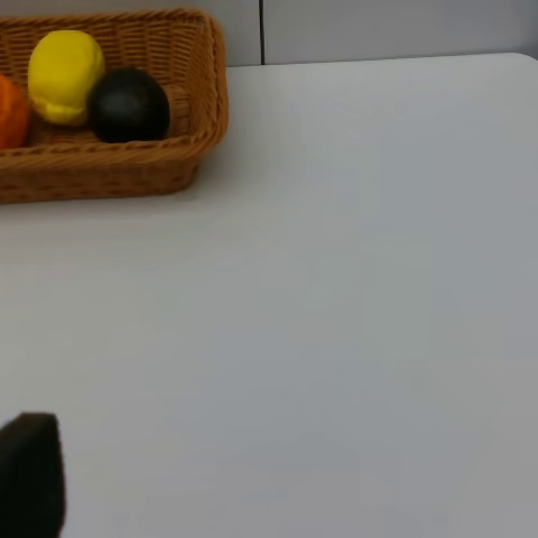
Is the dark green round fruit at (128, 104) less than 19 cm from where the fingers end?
No.
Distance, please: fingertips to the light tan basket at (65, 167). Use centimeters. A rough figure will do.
40 cm.
